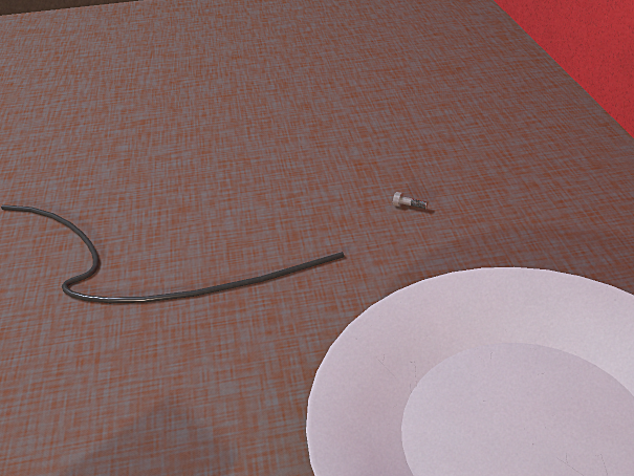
What's the distance from my viewpoint to the bolt at (408,201)? Answer in mm. 590 millimeters
What's the distance from my viewpoint to the spot at (319,450)? Answer in mm. 391 millimeters
What's the distance from my viewpoint to the spot at (283,137)? Answer in mm. 699 millimeters
What's the distance from my viewpoint to the spot at (409,371)? Answer in mm. 450 millimeters
What's the distance from my viewpoint to the spot at (164,297)? Answer in mm. 526 millimeters
